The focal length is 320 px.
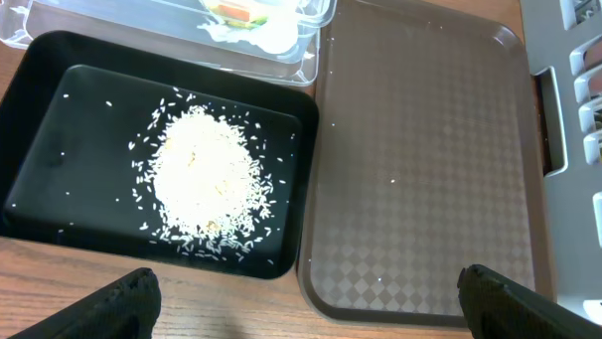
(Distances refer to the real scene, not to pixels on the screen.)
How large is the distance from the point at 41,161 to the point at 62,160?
0.056 ft

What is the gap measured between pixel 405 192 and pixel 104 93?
339 mm

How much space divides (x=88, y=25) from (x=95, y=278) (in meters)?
0.262

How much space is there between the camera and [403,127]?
391 millimetres

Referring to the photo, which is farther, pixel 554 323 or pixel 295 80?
pixel 295 80

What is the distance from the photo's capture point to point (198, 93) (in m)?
0.350

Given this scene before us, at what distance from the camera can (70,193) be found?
301 mm

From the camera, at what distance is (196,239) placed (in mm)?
312

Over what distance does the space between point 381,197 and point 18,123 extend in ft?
1.176

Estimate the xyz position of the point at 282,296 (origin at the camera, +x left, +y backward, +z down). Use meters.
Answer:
(0.018, -0.317, 0.125)

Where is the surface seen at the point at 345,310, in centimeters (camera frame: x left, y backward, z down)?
(-4.5, -32.2, 14.2)

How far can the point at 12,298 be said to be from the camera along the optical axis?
275 mm

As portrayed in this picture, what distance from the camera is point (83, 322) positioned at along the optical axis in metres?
0.065

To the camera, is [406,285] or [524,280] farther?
[524,280]

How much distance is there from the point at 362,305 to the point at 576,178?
298 mm

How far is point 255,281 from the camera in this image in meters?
0.315

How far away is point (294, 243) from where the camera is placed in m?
0.308

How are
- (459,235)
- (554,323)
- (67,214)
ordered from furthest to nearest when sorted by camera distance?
(459,235) > (67,214) > (554,323)

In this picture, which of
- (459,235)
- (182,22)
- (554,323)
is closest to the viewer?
(554,323)

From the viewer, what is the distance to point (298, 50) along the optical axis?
0.355 metres

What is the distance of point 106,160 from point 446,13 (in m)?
0.472

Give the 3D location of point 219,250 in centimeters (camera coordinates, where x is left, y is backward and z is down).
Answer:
(7.9, -31.4, 7.8)

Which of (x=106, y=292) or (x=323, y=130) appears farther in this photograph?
(x=323, y=130)
